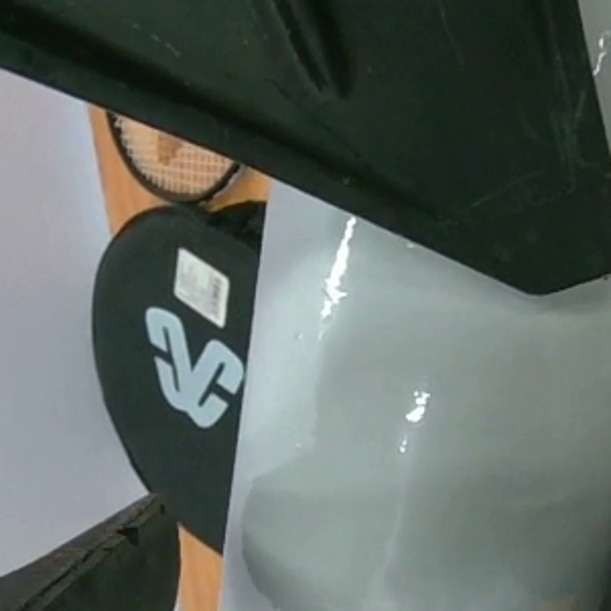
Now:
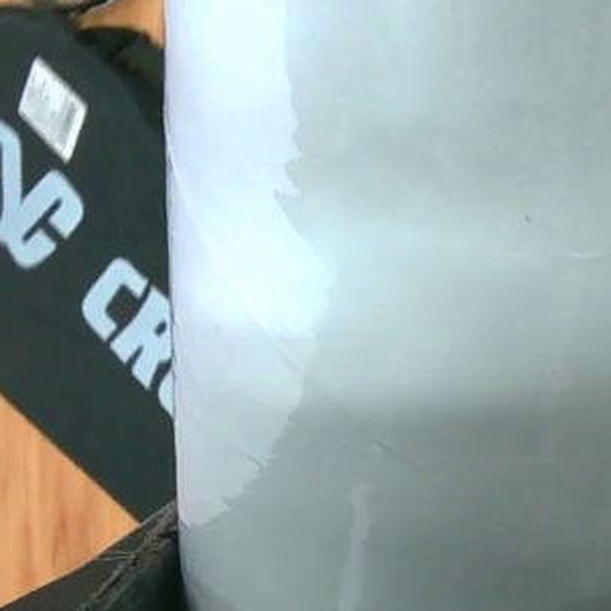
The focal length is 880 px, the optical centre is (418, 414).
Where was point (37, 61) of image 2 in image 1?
[181, 251]
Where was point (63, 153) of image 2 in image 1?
[217, 322]
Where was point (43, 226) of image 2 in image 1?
[214, 389]
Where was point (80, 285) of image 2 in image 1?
hidden
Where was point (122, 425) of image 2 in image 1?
hidden
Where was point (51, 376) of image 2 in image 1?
hidden
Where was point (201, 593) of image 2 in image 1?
moved
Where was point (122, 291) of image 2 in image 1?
hidden
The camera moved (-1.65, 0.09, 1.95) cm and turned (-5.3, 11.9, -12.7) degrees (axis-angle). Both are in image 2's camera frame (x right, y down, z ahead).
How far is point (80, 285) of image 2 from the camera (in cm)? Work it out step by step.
Match in image 1: hidden, so can't triangulate
Depth by eye ≈ 51.7 cm
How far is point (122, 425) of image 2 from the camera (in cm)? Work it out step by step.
Match in image 1: hidden, so can't triangulate
Depth by eye ≈ 49.5 cm
